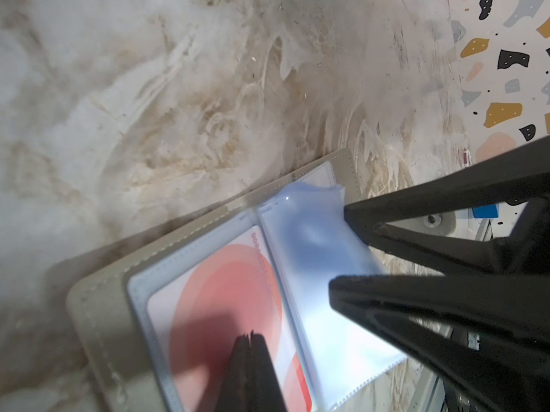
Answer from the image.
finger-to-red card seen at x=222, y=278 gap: 25 mm
